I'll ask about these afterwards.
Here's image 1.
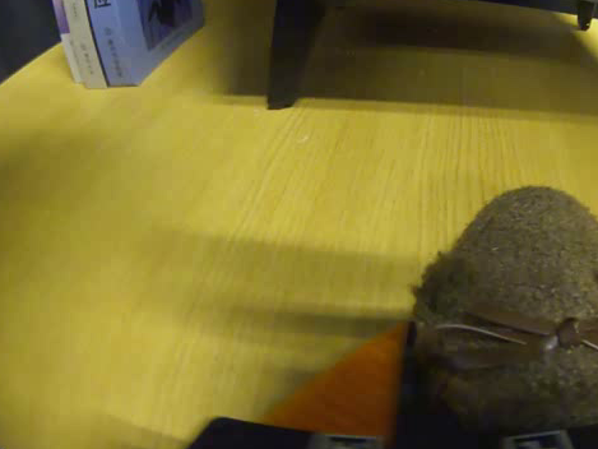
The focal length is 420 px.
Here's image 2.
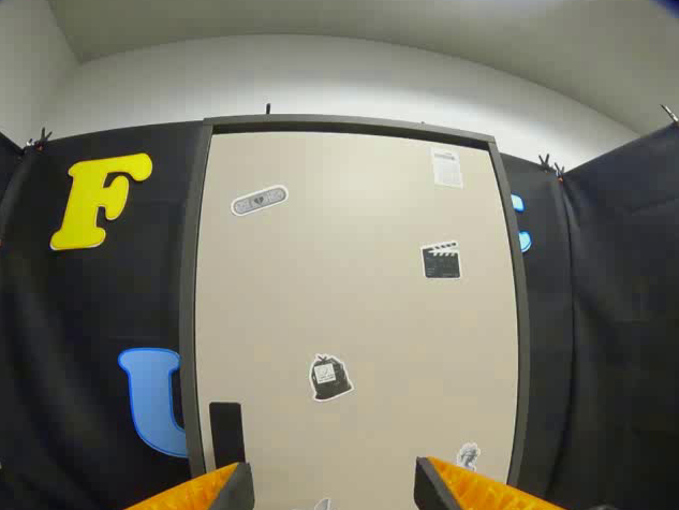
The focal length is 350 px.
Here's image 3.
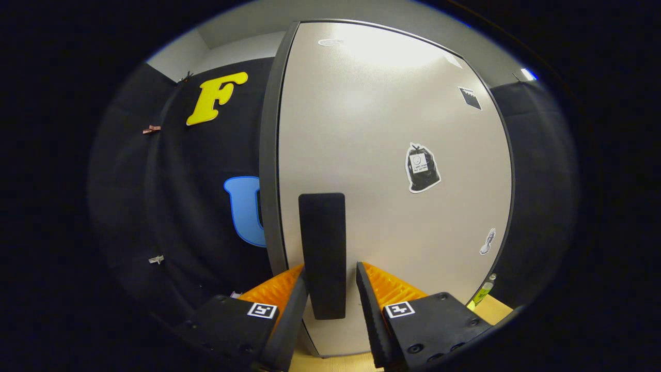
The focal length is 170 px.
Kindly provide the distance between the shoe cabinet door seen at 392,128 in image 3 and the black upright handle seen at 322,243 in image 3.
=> ~0.135 meters.
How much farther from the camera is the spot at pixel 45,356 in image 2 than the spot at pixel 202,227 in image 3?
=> 0.092 meters.
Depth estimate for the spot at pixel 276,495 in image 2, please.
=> ~0.264 meters.
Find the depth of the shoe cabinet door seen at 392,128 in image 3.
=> ~0.149 meters.
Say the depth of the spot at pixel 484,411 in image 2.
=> ~0.323 meters.
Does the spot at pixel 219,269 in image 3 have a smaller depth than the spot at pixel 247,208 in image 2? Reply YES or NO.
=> NO.
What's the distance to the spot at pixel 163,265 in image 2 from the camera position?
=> ~0.735 meters.
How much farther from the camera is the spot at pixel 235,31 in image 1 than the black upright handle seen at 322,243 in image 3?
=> 0.275 meters.
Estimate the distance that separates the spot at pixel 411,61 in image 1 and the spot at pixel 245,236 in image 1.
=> ~0.219 meters.
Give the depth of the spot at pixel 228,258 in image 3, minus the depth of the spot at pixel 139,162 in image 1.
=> 0.264 meters.
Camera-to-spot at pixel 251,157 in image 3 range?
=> ~0.539 meters.
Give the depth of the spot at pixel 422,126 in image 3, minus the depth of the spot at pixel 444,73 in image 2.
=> -1.173 meters.
